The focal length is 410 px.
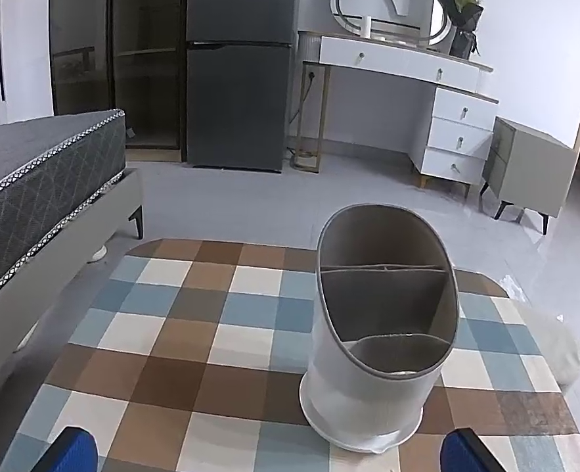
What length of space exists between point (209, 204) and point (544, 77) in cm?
214.1

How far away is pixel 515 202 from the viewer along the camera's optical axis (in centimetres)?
180.6

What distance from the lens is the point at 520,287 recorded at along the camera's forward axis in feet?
4.290

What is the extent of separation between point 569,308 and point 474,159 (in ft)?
3.150

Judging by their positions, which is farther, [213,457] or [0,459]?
[0,459]

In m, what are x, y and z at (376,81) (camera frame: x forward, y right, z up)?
(2.260, 0.512, 0.936)

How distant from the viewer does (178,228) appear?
1.427 meters

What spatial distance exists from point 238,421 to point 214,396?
0.037 metres

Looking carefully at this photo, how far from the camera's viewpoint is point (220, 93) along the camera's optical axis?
1833mm

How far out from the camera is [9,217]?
65.0cm

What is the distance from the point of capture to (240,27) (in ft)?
5.464

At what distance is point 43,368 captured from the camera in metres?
0.774

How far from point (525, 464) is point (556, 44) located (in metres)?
2.616

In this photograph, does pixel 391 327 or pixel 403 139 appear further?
pixel 403 139

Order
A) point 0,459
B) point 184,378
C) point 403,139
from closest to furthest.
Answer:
point 184,378 < point 0,459 < point 403,139

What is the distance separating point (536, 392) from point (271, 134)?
1.725 meters

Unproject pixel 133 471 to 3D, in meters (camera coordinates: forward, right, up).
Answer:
(0.269, -0.127, -0.185)

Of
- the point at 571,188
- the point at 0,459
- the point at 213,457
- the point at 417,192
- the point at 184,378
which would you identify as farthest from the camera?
the point at 571,188

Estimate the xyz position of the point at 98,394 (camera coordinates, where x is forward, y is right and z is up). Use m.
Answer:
(0.334, -0.184, -0.145)

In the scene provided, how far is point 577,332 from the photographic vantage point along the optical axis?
1.110m

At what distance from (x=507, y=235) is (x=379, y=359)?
1.737 metres

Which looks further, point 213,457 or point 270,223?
point 270,223

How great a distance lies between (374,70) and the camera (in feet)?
5.838
